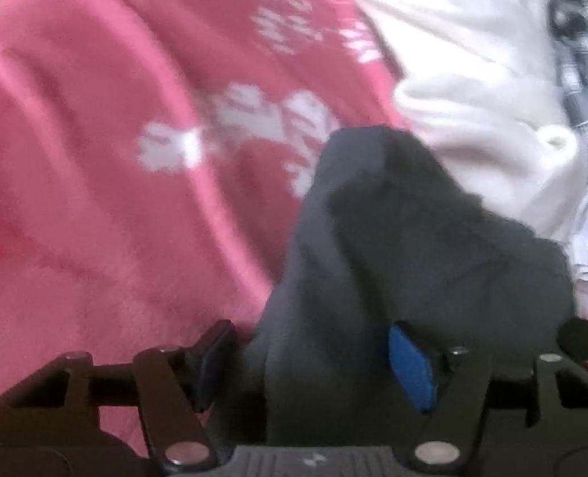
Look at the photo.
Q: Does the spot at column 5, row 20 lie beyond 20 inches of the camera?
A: no
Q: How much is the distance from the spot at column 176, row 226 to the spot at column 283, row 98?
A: 4.4 inches
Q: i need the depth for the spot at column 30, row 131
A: 5.9 inches
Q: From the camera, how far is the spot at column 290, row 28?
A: 11.3 inches
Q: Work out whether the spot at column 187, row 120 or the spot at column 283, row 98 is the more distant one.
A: the spot at column 283, row 98
